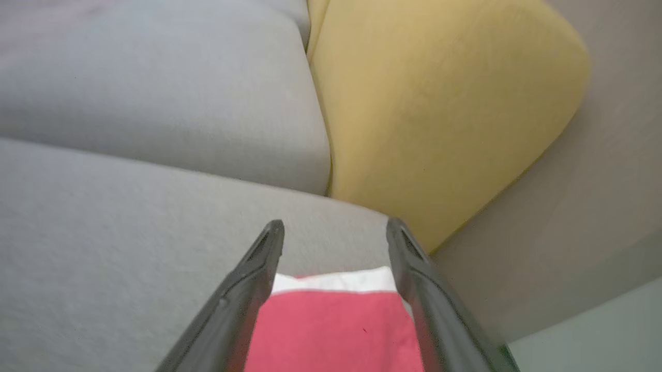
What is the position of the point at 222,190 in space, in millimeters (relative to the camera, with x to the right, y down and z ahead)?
(-124, -18, 289)

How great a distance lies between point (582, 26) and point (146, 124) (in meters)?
0.745

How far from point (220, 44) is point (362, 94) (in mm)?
349

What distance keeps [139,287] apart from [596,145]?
606 mm

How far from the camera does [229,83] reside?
0.470 meters

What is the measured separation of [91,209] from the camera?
0.212 meters

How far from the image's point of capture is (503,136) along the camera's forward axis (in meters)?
0.393

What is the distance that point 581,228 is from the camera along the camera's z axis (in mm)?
384

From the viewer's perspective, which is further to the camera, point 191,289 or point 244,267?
point 191,289

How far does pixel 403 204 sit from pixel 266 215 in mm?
295

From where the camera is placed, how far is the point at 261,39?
2.236ft

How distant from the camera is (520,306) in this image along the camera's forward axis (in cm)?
46.6

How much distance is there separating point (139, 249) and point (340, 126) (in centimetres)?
43.4

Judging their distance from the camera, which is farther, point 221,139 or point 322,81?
point 322,81

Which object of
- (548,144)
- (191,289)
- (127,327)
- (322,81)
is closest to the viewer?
(127,327)

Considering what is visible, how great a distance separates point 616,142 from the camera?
356 millimetres

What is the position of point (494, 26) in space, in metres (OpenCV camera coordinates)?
(0.199, -0.220, 0.301)

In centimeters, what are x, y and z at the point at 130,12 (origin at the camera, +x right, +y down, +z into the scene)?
(-42.2, -40.8, 50.8)

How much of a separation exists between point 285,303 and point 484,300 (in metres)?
0.491

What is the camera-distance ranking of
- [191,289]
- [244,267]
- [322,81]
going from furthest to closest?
1. [322,81]
2. [191,289]
3. [244,267]

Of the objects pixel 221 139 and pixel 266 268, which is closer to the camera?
pixel 266 268

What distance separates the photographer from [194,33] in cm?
54.0

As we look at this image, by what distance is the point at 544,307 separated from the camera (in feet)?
1.514
